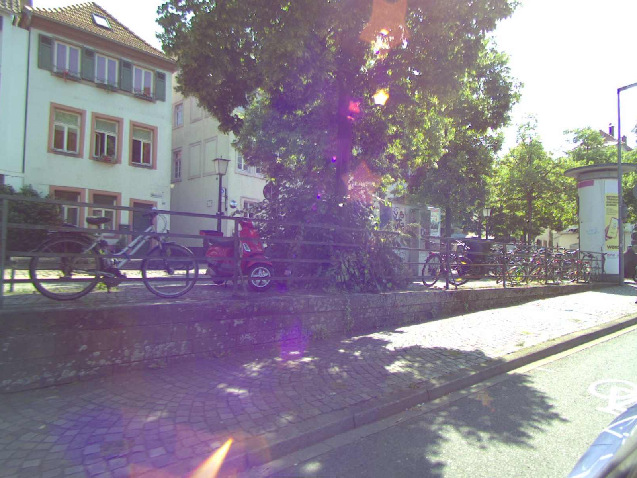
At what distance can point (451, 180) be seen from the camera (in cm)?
1856

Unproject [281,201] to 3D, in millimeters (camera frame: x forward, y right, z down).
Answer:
(7439, -703, -683)

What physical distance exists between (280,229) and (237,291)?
1.64 metres

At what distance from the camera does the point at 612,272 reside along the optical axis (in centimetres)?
1562

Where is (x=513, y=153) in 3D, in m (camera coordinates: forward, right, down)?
(23.55, 11.33, -4.77)

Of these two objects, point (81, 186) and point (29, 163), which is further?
point (81, 186)

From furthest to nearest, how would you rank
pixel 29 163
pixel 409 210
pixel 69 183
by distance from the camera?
pixel 69 183
pixel 29 163
pixel 409 210

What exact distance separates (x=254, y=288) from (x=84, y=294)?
240 centimetres

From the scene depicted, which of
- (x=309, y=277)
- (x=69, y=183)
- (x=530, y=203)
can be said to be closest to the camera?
(x=309, y=277)

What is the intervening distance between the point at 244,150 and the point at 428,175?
27.5ft

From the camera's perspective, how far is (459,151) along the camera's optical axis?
1823 cm

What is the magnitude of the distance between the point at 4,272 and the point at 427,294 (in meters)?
6.28

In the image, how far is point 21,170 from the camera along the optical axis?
14.7 m

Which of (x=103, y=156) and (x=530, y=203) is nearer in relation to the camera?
(x=103, y=156)

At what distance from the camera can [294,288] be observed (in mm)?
6500

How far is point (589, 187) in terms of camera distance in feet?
53.2

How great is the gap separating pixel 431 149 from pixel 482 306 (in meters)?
5.10

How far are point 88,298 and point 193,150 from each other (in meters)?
21.5

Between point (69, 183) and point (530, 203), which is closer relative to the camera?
point (69, 183)

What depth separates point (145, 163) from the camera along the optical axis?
59.5 feet

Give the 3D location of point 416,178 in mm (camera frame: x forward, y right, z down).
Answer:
(20189, 4919, -2924)

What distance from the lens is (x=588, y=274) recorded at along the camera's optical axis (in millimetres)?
13343

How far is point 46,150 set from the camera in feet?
50.1
